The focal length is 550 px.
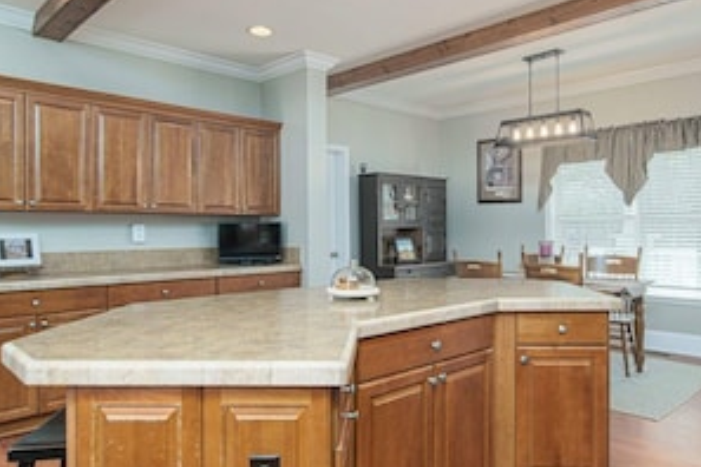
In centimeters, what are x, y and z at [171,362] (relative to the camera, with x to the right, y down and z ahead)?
(-41, 30, 129)

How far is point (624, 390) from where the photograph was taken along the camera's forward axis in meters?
3.93

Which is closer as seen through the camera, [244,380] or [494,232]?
[244,380]

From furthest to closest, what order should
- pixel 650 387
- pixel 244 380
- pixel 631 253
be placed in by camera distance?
pixel 631 253 > pixel 650 387 > pixel 244 380

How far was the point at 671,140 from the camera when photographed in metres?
4.97

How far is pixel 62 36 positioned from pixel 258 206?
1830mm

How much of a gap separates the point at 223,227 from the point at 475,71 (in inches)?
111

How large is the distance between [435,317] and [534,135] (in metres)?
2.61

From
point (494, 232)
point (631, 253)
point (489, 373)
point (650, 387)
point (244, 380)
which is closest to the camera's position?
point (244, 380)

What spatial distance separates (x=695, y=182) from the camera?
4.94 m

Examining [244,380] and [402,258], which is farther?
[402,258]

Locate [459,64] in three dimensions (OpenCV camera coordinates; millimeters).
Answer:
(1024, -1565, 5055)

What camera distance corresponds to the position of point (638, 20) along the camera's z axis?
12.7 feet

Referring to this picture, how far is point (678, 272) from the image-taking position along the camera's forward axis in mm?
5083

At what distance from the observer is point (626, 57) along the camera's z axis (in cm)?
478

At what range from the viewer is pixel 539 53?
4.67 meters

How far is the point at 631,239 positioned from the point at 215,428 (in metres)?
5.12

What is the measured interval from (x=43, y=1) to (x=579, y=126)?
12.2ft

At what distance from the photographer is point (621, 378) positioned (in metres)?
4.20

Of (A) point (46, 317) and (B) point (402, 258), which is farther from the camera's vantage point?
(B) point (402, 258)

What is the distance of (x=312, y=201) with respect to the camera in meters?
4.62

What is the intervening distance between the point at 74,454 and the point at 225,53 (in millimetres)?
3831

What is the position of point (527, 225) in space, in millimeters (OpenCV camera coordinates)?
(2031, -97, 6184)
